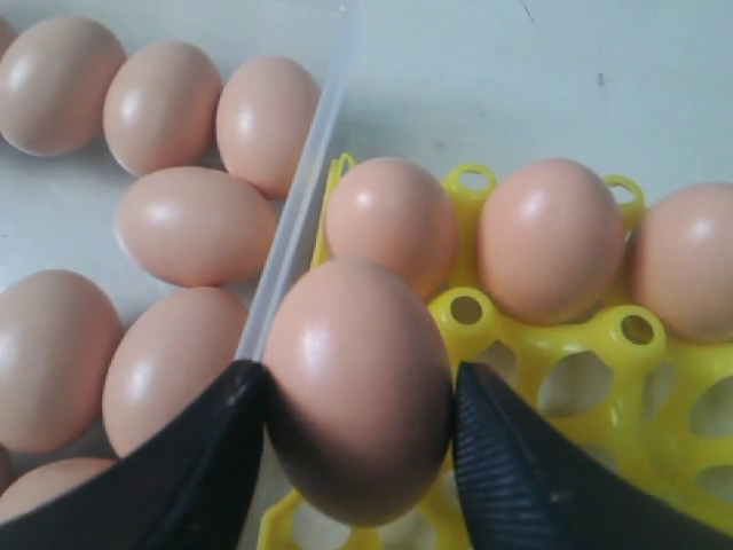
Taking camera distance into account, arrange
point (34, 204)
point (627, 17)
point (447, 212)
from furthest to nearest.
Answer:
point (627, 17)
point (34, 204)
point (447, 212)

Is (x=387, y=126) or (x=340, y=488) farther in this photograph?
(x=387, y=126)

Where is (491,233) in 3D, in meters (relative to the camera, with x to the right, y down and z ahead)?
(0.037, -0.005, 0.163)

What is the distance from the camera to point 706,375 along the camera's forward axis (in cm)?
16.2

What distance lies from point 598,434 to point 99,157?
220 mm

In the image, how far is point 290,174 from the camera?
0.662 ft

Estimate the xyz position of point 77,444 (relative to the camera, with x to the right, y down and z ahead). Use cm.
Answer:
(-9.2, 6.2, 18.2)

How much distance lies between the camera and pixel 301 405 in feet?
0.347

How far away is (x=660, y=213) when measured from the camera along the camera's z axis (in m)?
0.164

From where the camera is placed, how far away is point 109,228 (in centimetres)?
23.2

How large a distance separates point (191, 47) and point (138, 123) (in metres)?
0.041

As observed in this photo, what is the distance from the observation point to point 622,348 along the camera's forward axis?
15.4 cm

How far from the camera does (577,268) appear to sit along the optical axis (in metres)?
0.153

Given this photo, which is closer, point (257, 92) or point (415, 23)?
point (257, 92)

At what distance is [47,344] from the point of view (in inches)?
6.59

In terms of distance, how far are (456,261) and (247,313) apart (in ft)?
0.230

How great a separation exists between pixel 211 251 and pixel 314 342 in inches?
3.51

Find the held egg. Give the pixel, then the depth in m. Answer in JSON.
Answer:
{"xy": [356, 332], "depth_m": 0.107}
